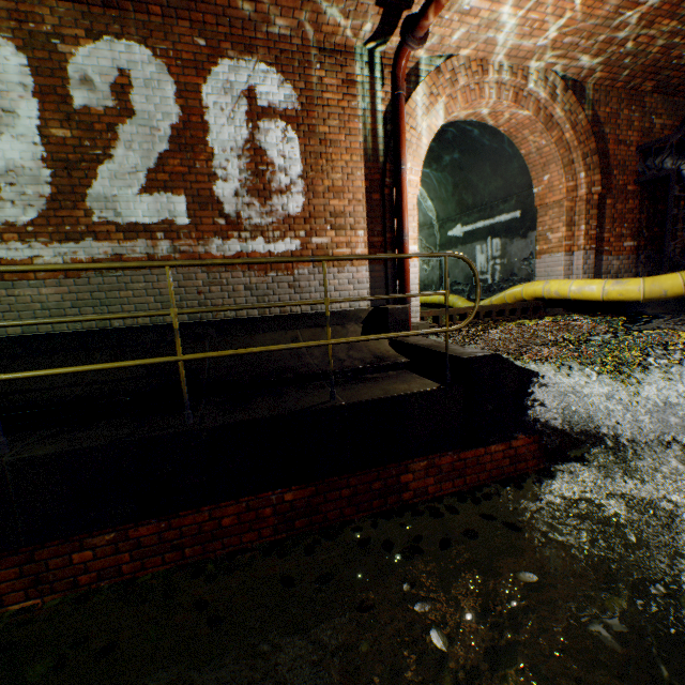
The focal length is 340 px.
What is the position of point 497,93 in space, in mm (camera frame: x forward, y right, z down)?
(5773, 2607, -4195)

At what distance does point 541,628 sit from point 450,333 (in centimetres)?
443

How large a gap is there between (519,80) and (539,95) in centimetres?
53

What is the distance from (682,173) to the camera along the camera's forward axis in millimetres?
6266

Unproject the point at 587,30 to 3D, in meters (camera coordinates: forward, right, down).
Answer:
(5.16, 3.68, -4.70)

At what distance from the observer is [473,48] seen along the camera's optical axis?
17.1 ft

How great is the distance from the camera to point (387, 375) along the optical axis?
13.1ft

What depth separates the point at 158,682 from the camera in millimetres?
2998

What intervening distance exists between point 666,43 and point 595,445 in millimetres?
6635

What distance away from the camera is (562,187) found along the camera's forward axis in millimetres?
6508

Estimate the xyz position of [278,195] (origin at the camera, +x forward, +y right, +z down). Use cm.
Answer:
(490, -91, -211)

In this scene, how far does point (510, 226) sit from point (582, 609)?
7.81 meters

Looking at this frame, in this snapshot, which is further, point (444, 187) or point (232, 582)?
point (444, 187)

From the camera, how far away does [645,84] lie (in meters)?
6.47

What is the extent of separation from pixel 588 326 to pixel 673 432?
7.53 feet

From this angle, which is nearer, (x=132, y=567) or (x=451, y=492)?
(x=132, y=567)

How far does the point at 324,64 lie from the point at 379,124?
1085 millimetres

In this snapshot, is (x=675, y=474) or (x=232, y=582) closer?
(x=232, y=582)

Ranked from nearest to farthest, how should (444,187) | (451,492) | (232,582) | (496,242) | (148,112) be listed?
(232,582), (451,492), (148,112), (496,242), (444,187)

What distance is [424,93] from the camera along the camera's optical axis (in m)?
5.23

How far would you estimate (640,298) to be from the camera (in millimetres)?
5578

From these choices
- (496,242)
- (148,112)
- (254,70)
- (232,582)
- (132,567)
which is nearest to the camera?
(132,567)

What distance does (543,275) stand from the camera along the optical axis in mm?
7164
